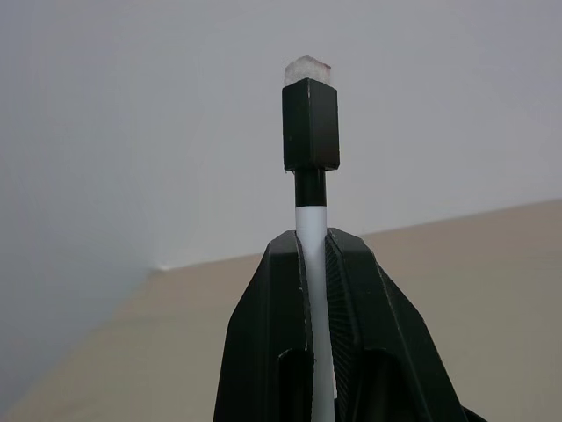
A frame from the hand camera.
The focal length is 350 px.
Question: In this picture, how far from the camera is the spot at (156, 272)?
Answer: 715 mm

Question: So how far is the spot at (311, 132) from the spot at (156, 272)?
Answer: 694 mm

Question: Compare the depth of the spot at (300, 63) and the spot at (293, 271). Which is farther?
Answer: the spot at (300, 63)

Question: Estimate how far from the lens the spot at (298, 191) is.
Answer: 96 mm

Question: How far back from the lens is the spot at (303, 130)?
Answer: 93 mm

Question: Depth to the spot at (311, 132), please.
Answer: 92 mm

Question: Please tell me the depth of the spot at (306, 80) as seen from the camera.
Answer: 93 mm

